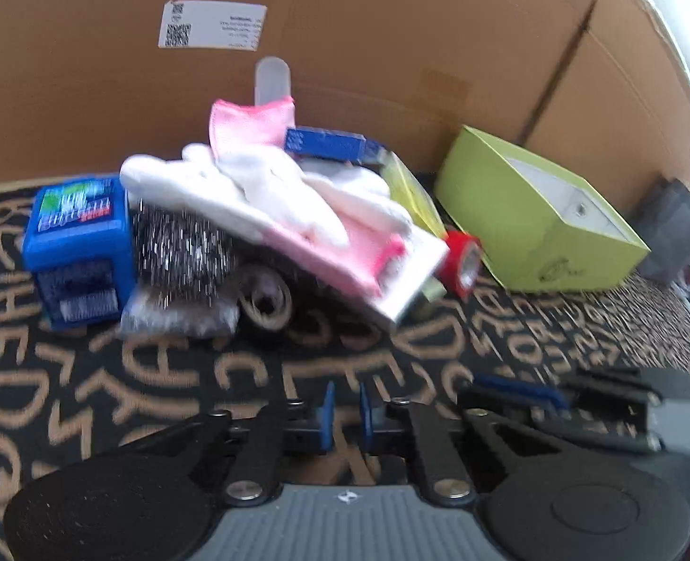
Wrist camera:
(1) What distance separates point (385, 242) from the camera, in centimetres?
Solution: 16.8
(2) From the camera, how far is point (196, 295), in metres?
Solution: 0.138
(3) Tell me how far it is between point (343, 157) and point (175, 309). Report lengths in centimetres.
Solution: 13.8
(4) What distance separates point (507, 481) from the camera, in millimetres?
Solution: 56
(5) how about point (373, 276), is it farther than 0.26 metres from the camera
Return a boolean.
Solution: false
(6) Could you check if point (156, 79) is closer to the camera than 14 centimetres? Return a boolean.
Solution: false
